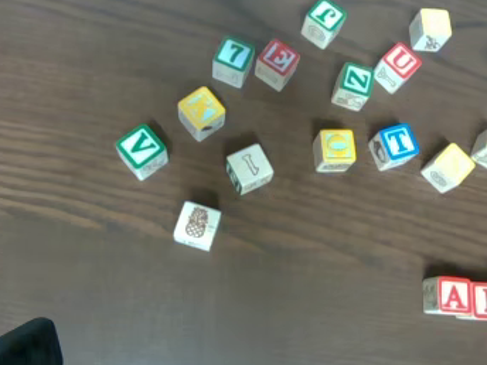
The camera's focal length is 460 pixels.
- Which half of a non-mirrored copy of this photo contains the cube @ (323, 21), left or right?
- Right.
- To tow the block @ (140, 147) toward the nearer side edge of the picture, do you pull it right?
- No.
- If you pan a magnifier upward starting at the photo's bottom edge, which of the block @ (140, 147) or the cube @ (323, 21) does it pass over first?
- The block.
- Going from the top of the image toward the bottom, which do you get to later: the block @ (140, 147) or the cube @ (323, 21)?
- The block.
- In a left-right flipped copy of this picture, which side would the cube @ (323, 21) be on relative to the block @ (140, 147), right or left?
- Left.
